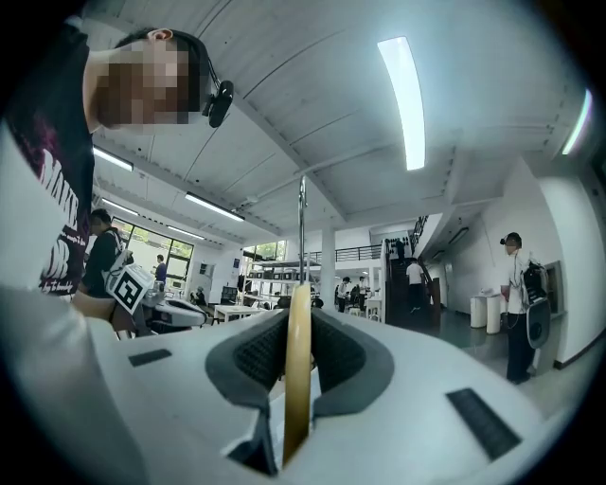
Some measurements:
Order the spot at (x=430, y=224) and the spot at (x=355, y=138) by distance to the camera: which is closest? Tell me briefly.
It's the spot at (x=355, y=138).
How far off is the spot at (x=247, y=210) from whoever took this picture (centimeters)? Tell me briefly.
309 cm.
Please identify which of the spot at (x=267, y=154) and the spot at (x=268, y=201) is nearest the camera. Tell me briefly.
Going with the spot at (x=267, y=154).
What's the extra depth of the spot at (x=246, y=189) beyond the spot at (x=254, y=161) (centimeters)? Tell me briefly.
61 cm.
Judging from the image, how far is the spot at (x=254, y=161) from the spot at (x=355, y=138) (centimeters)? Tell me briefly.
Straight line: 132 cm.
